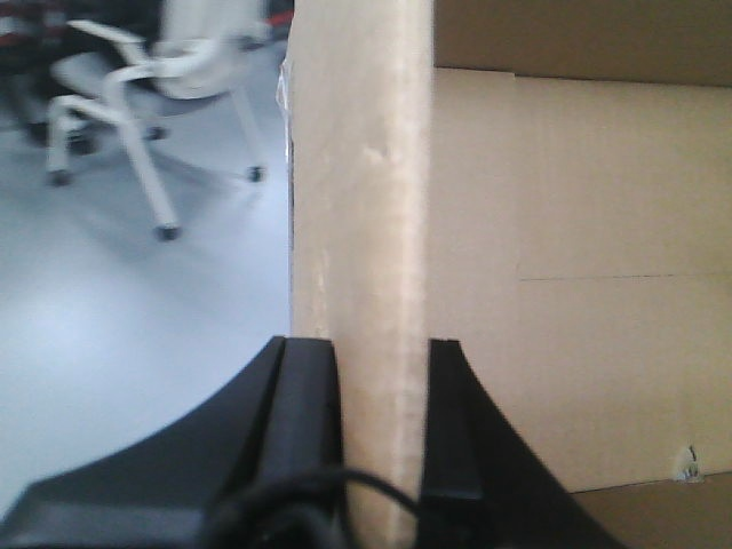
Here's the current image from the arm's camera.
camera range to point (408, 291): 86 millimetres
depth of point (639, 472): 352 millimetres
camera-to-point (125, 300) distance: 1515 millimetres
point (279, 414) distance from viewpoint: 88 millimetres
